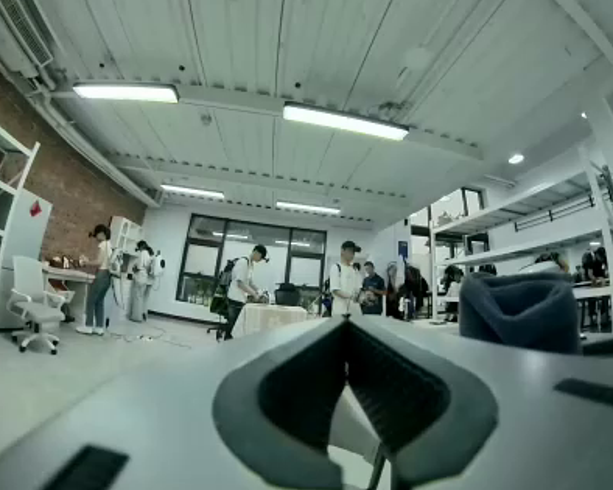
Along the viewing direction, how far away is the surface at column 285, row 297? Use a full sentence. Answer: The distance from the camera to the surface at column 285, row 297 is 16.3 ft.
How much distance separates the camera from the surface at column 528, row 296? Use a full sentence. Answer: The estimated depth of the surface at column 528, row 296 from the camera is 0.3 ft.
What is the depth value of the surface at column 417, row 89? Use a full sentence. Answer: Seen from the camera, the surface at column 417, row 89 lies at a depth of 5.6 ft.
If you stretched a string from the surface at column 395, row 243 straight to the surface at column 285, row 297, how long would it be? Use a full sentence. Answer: In the real scene, the surface at column 395, row 243 and the surface at column 285, row 297 are separated by 10.1 ft, point to point.
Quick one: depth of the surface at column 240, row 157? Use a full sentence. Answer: In this image, the depth of the surface at column 240, row 157 is roughly 11.3 ft.
